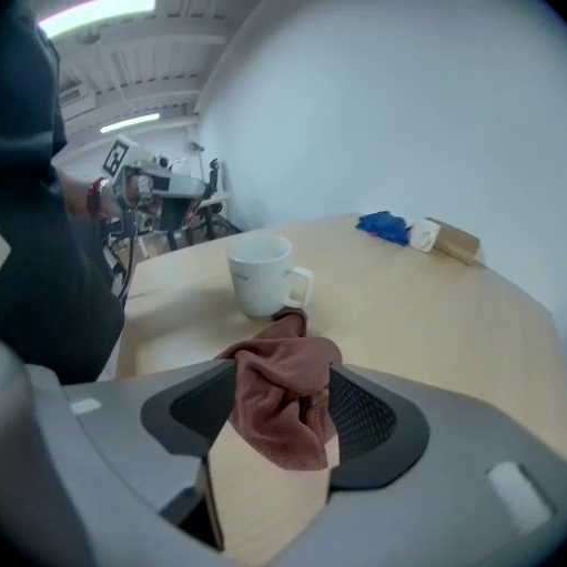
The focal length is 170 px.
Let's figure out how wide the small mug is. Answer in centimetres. 9.2 centimeters
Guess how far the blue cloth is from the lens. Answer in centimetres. Maybe 52.4 centimeters.
